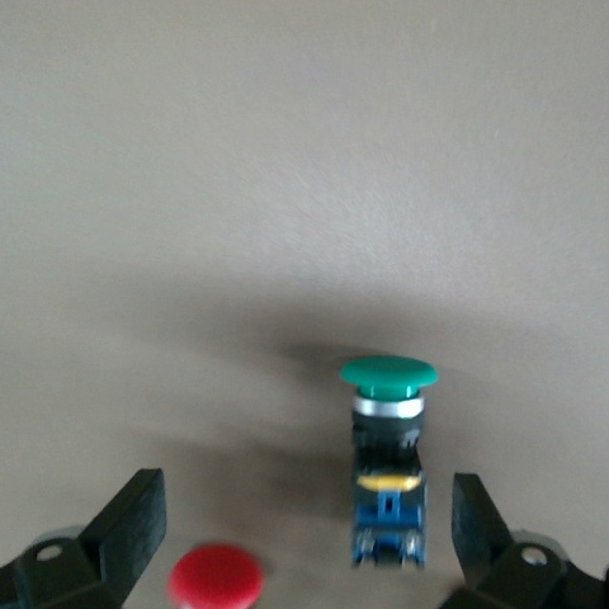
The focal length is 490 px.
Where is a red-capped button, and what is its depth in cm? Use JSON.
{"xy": [217, 579], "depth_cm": 20.5}
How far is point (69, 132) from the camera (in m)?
0.212
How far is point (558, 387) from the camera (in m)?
0.215
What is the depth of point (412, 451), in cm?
19.4
